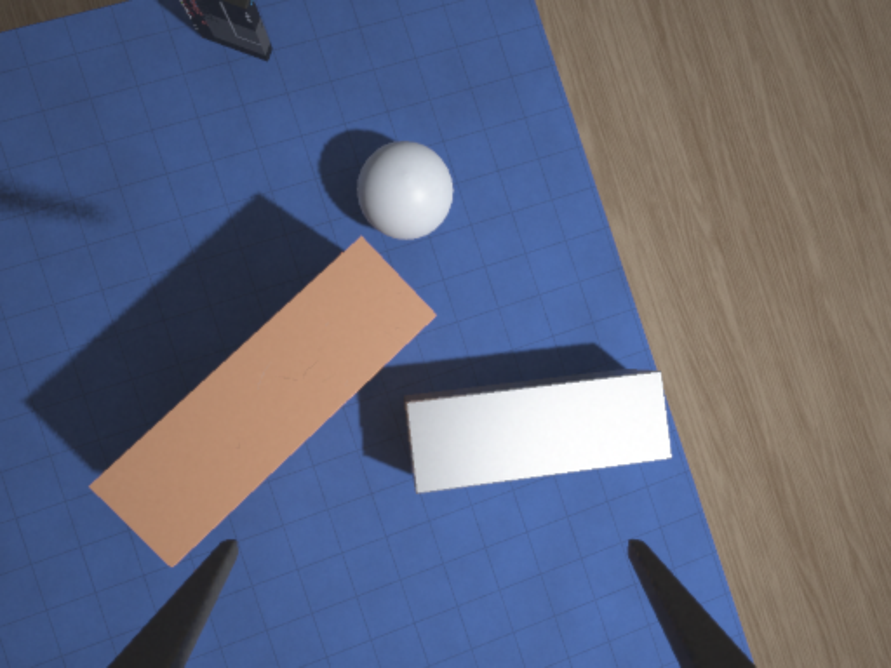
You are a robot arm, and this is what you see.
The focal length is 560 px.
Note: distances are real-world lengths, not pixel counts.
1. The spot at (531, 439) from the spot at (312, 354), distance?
Around 13.4 cm.
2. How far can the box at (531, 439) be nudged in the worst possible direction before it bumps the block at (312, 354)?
Around 2.4 cm.
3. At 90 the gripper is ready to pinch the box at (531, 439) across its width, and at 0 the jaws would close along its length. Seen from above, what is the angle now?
Around 7°.
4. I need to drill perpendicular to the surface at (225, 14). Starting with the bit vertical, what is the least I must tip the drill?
Around 90°.
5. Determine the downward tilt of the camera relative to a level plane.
Around 84°.
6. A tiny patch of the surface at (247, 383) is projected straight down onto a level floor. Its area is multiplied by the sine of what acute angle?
Around 90°.
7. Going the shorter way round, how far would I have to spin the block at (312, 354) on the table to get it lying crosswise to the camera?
Around 44°.
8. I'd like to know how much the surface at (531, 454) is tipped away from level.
Around 0°.
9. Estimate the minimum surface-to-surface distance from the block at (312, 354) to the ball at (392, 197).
Around 1.8 cm.
